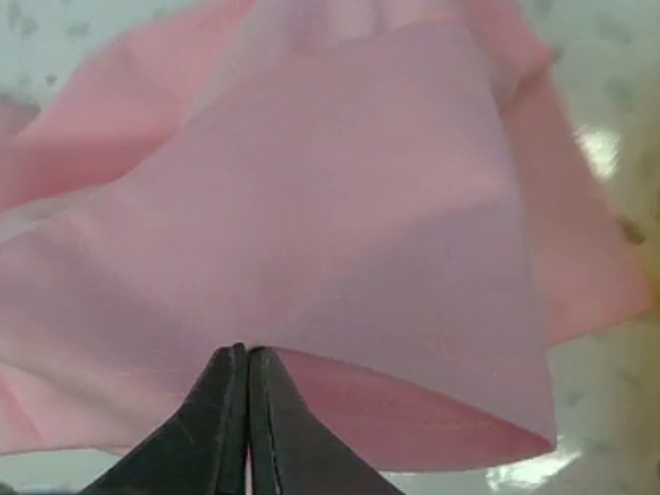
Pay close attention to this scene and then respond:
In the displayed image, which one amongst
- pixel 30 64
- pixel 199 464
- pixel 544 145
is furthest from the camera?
pixel 30 64

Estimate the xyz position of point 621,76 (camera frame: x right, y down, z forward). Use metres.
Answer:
(0.115, -0.068, 0.324)

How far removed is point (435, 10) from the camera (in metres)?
0.285

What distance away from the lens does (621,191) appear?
1.065 feet

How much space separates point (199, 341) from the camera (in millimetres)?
225

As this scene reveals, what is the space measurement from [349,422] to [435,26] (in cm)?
15.4

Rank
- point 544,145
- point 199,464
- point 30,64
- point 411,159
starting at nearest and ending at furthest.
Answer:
point 199,464
point 411,159
point 544,145
point 30,64

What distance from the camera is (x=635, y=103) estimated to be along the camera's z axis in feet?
1.062

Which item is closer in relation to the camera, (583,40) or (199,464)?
(199,464)

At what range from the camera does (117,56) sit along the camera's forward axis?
33.9cm

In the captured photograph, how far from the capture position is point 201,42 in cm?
33.3

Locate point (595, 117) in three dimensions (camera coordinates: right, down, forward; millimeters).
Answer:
(106, -52, 326)

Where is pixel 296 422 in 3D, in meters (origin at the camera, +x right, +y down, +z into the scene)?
(-0.005, 0.023, 0.103)

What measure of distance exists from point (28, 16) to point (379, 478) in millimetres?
343

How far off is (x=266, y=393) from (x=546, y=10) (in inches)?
10.29

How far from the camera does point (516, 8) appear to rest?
0.325 meters

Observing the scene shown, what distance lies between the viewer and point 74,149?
1.135 feet

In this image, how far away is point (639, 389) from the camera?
0.323 metres

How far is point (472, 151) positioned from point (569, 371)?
123mm

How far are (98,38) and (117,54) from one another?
24 millimetres

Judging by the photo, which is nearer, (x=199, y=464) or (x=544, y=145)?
(x=199, y=464)

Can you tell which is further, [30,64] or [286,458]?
[30,64]

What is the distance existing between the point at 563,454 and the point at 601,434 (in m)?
0.017
